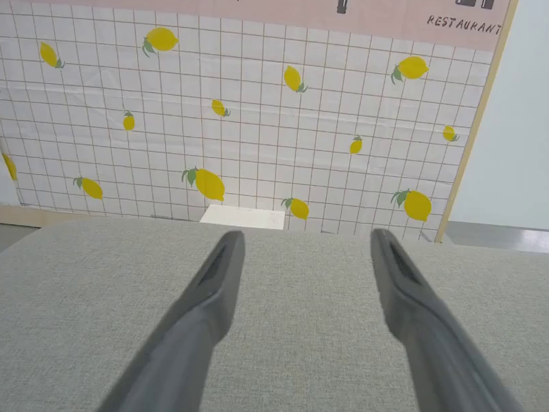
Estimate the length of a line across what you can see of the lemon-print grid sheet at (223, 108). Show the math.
Actual size ≈ 46.2 cm
Endpoints: (216, 203), (230, 20)
Size in the image = sqrt((230 - 216)^2 + (203 - 20)^2) = 184 px
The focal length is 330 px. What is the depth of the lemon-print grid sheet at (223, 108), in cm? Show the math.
Depth = focal length * actual size / size in the image = 330 * 46.2 / 184 = 82.9 cm
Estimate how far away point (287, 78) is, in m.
0.80
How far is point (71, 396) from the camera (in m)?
0.21
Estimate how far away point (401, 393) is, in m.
0.23
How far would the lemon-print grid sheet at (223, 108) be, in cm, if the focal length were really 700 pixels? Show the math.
Depth = focal length * actual size / size in the image = 700 * 46.2 / 184 = 175.8 cm
